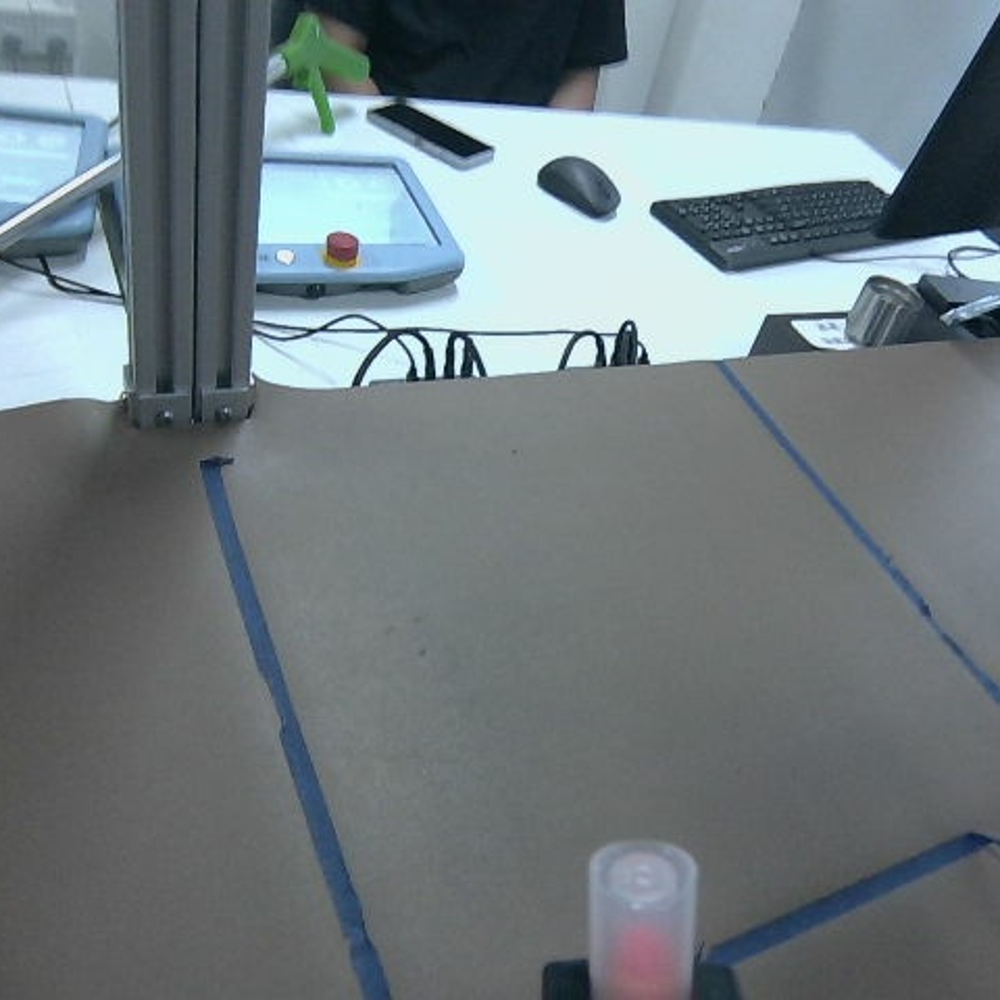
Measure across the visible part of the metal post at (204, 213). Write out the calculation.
Physical size: about 6.1 cm
Edge pixels: (126, 213), (257, 213)
Size in the image = 257 - 126 = 131 px
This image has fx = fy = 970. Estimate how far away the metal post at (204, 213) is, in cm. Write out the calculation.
Distance = focal length * physical size / size in the image = 970 * 6.1 / 131 = 45.2 cm
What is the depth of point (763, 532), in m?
0.695
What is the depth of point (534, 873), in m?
0.437
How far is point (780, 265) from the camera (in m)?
1.307
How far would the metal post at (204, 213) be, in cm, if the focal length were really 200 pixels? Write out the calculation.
Distance = focal length * physical size / size in the image = 200 * 6.1 / 131 = 9.3 cm
